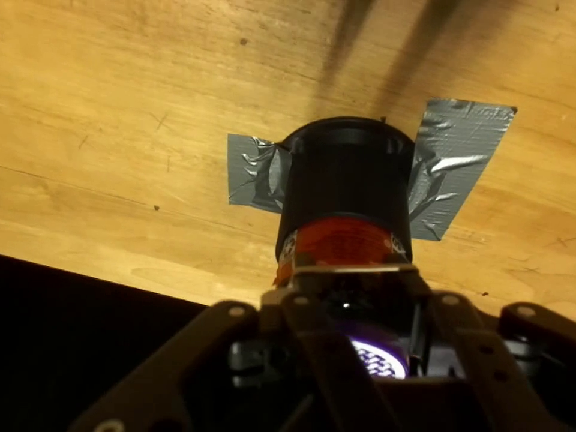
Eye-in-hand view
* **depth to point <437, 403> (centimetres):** 8.7
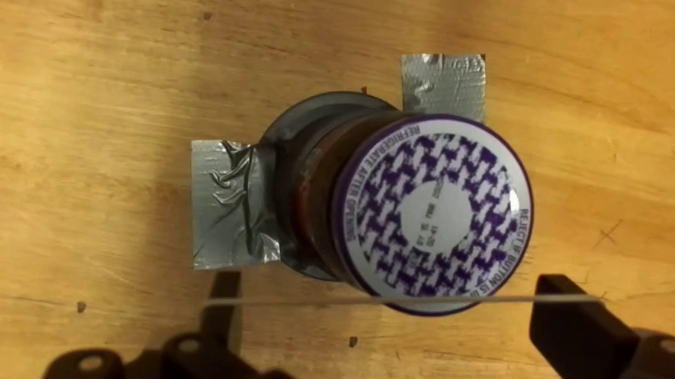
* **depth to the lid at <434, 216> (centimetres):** 17.7
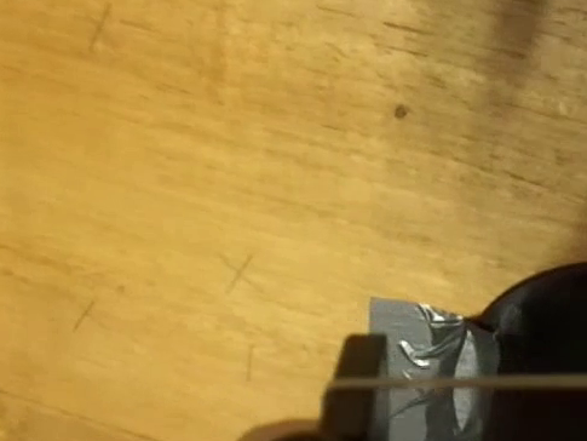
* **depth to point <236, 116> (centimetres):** 27.1
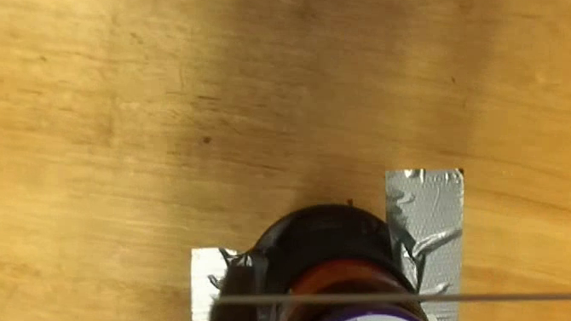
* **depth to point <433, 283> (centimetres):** 38.4
